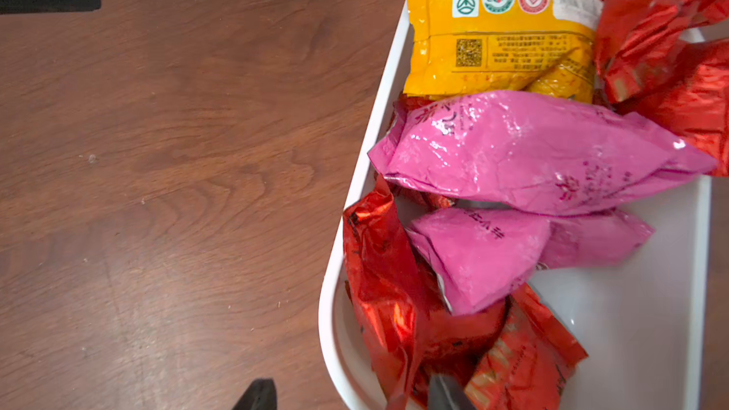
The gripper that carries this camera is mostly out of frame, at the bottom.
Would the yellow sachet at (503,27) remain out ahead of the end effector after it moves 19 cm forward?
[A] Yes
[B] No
B

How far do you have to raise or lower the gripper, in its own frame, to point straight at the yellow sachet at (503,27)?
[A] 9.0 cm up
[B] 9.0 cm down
A

